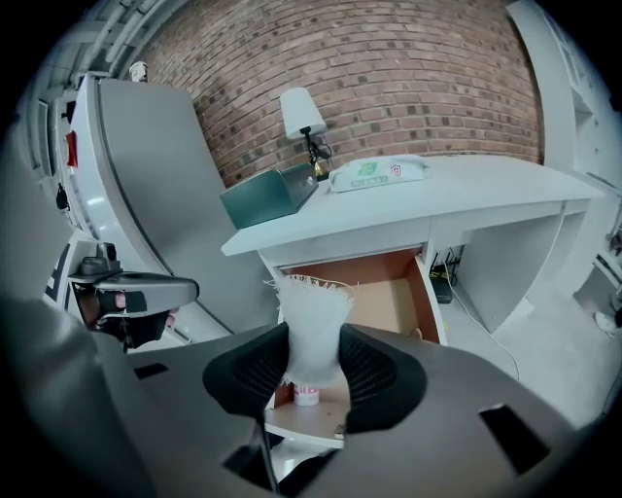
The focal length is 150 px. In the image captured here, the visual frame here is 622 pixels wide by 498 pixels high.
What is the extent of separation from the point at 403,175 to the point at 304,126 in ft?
1.490

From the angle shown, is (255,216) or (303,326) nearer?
(303,326)

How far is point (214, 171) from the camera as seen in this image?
2.169 feet

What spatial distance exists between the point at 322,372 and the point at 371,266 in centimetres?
27.2

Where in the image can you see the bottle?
[306, 394]

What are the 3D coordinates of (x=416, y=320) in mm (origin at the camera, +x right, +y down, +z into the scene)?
(250, 173, 297)

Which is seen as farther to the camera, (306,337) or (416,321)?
(416,321)

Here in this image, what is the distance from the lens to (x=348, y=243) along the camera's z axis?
9.80 inches

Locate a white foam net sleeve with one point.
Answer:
(311, 326)

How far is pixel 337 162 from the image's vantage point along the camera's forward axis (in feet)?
2.213

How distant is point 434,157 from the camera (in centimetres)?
53.8

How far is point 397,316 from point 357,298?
11.7 centimetres

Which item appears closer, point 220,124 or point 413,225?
point 413,225

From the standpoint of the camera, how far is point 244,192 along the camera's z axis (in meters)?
0.250

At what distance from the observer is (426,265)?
254 millimetres

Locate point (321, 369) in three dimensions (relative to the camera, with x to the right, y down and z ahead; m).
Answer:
(0.005, 0.087, 0.090)

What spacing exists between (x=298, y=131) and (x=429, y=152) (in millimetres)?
658

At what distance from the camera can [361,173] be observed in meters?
0.254

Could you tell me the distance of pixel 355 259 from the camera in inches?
12.08
